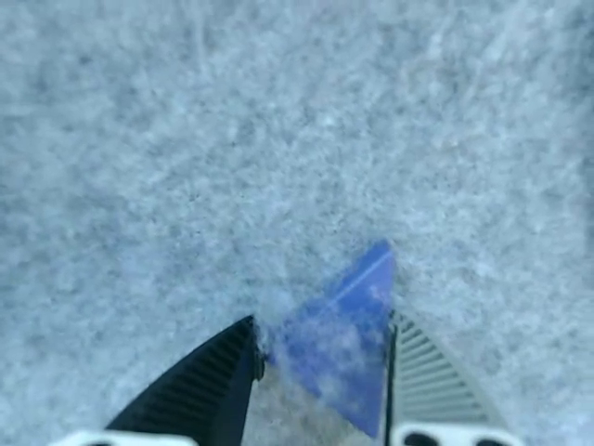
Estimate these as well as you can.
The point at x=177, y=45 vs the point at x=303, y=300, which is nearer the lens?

the point at x=177, y=45

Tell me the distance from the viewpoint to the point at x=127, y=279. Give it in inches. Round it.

5 inches

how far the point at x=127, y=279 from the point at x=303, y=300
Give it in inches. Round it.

2 inches

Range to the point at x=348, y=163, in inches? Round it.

4 inches

